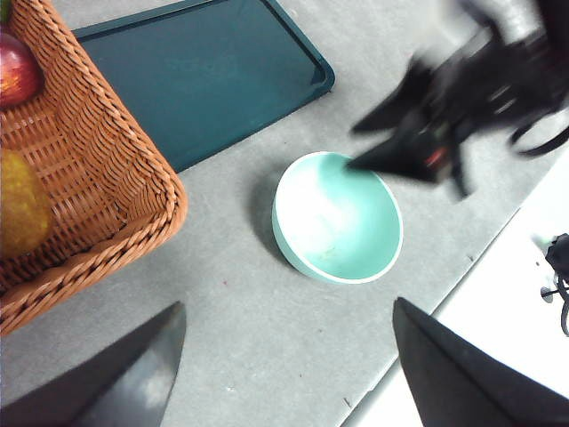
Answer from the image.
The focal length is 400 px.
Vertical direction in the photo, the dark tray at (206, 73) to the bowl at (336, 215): down.
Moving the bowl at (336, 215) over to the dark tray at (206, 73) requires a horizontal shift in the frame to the left.
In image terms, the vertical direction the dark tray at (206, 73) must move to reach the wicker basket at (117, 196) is down.
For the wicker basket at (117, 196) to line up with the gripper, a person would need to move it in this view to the right.
